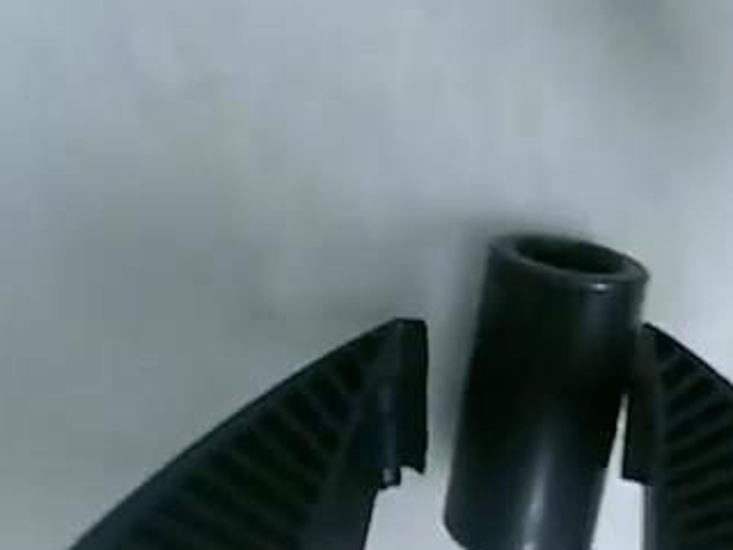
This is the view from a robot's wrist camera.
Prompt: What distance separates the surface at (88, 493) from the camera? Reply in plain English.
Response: It's 13.3 centimetres away.

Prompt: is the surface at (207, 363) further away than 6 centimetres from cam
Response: Yes.

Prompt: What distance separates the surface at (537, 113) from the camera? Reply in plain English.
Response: It's roughly 11.6 centimetres from the lens.

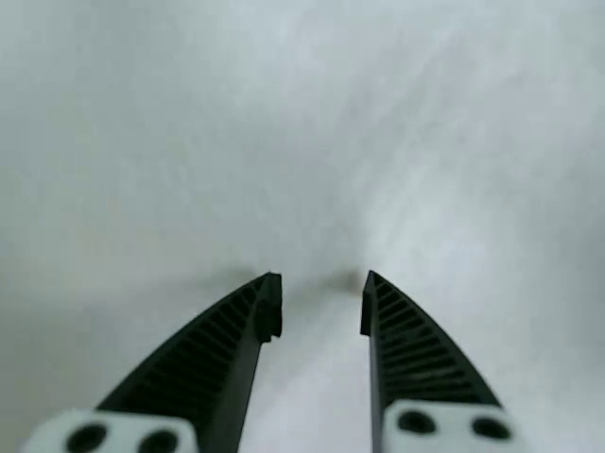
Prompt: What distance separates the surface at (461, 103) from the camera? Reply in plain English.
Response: It's 12.6 centimetres away.

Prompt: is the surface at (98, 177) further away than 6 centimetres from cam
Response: Yes.

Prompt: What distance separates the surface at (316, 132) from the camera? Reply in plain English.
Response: It's roughly 12.9 centimetres from the lens.

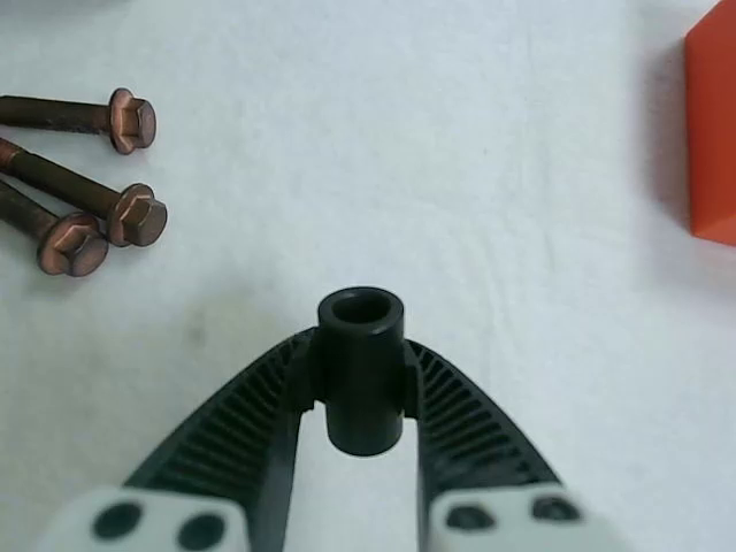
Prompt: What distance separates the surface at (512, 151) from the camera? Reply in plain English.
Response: It's 20.3 centimetres away.

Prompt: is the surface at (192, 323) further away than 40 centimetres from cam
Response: No.

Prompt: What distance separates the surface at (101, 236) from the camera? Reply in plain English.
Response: It's roughly 15.8 centimetres from the lens.

